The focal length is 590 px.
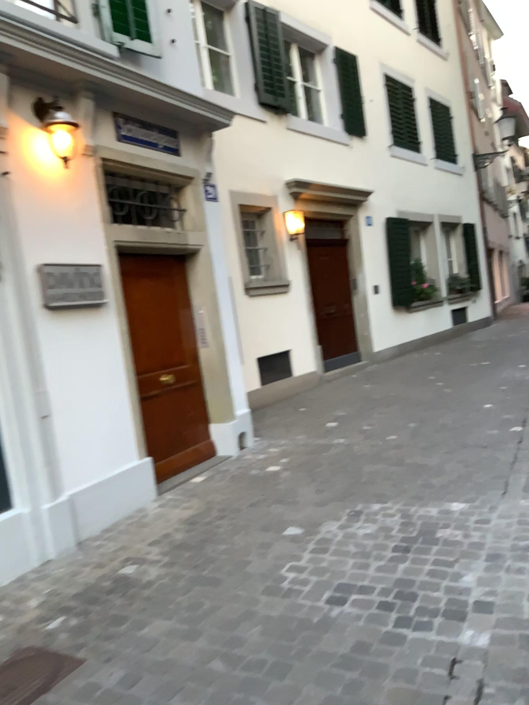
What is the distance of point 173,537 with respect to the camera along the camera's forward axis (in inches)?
140

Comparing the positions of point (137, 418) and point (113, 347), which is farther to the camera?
point (137, 418)

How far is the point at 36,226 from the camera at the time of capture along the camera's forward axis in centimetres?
366

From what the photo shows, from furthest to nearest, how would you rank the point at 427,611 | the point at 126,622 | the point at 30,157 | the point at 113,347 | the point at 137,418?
the point at 137,418 > the point at 113,347 > the point at 30,157 > the point at 126,622 > the point at 427,611

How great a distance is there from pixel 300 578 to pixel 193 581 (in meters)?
0.55

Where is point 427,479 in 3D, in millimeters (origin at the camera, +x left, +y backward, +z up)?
(-1123, -4043, -922)

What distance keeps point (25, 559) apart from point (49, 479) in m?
0.47

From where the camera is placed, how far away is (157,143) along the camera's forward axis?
4.76 meters

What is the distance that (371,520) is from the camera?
3461 mm

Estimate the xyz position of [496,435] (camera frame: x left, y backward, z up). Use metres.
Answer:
(-1.90, -4.82, -0.74)

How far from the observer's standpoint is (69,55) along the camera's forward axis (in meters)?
3.69

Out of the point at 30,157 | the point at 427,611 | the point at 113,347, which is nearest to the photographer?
the point at 427,611

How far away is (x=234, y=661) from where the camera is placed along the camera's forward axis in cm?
227

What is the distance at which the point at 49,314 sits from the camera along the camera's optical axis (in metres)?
3.68

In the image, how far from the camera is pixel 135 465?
427cm

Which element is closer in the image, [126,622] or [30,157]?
[126,622]

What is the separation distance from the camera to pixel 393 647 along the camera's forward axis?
2.24 meters

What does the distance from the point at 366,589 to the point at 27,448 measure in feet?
6.89

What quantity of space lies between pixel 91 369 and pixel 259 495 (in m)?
1.45

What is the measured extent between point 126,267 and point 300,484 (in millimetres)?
2166

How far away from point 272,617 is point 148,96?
11.9 feet

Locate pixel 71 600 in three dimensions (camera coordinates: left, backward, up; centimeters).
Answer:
(95, -294, -127)
